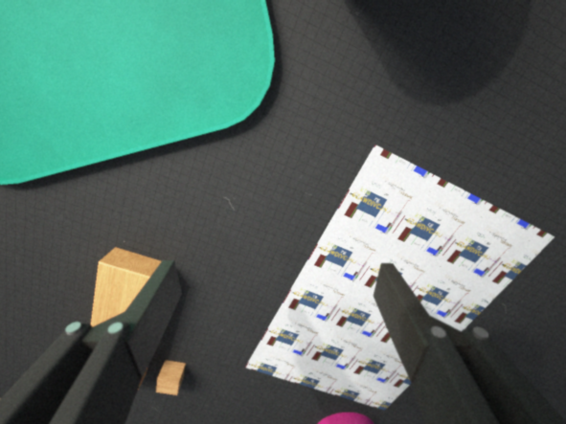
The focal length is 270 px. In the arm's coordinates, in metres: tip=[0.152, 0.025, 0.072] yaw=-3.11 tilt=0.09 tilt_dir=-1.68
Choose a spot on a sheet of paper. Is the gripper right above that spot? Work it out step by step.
Sheet of paper: pixel (428, 250)
Where the gripper would land: (276, 204)
Offset right in the image ≈ 0.154 m
Offset up in the image ≈ -0.048 m
Image right, in the arm's axes = (cos(yaw), sin(yaw)) = (cos(-3.11), sin(-3.11)) = (-1.000, -0.032)
Image up, in the arm's axes = (-sin(yaw), cos(yaw)) = (0.032, -1.000)
Move = offset right × image right + offset up × image up = 0.154 × (-1.000, -0.032) + (-0.048) × (0.032, -1.000) = (-0.156, 0.043) m
New position = tip + move = (0.152, 0.025) + (-0.156, 0.043) = (-0.004, 0.068) m
Distance to move = √((-0.156)² + 0.043²) = 0.162 m
Lined up (within 0.02 m)? 0.162 ≥ 0.02, so no
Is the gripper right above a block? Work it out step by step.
Block: pixel (170, 377)
Where the gripper would land: (276, 204)
Offset right in the image ≈ -0.124 m
Offset up in the image ≈ -0.207 m
Image right, in the arm's axes = (cos(yaw), sin(yaw)) = (cos(-3.11), sin(-3.11)) = (-1.000, -0.032)
Image up, in the arm's axes = (-sin(yaw), cos(yaw)) = (0.032, -1.000)
Move = offset right × image right + offset up × image up = -0.124 × (-1.000, -0.032) + (-0.207) × (0.032, -1.000) = (0.117, 0.211) m
New position = tip + move = (0.152, 0.025) + (0.117, 0.211) = (0.269, 0.236) m
Distance to move = √(0.117² + 0.211²) = 0.241 m
Lined up (within 0.02 m)? 0.241 ≥ 0.02, so no
